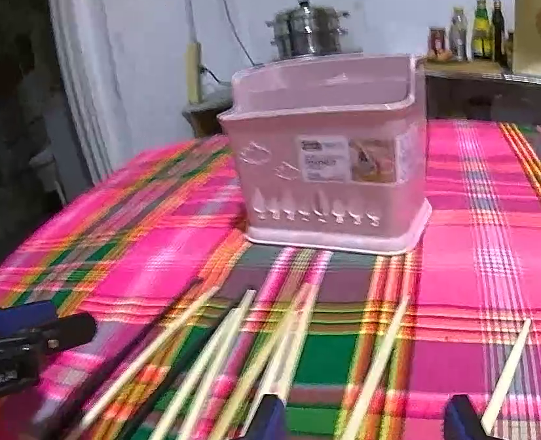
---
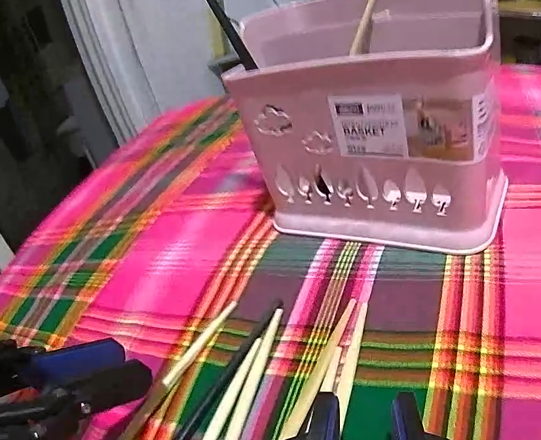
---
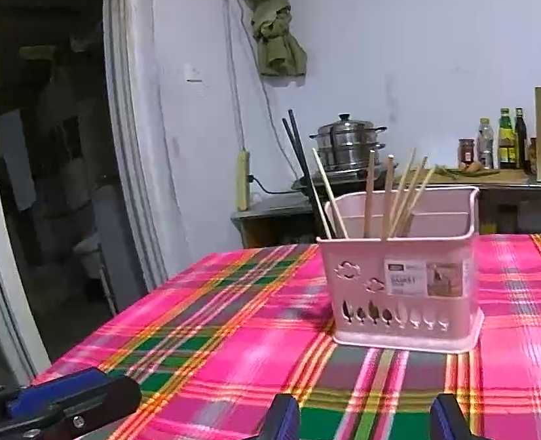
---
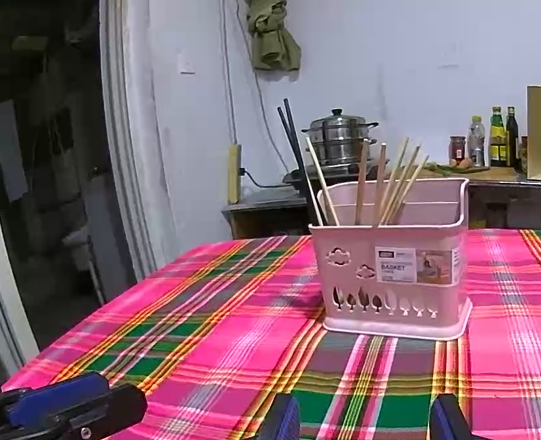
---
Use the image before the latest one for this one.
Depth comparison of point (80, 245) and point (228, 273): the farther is point (80, 245).
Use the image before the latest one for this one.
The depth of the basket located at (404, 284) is 338 mm.
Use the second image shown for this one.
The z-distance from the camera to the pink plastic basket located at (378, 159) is 200 mm.
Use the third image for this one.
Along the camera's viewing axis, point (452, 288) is 313 mm out.
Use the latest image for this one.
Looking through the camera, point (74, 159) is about 2961 mm away.
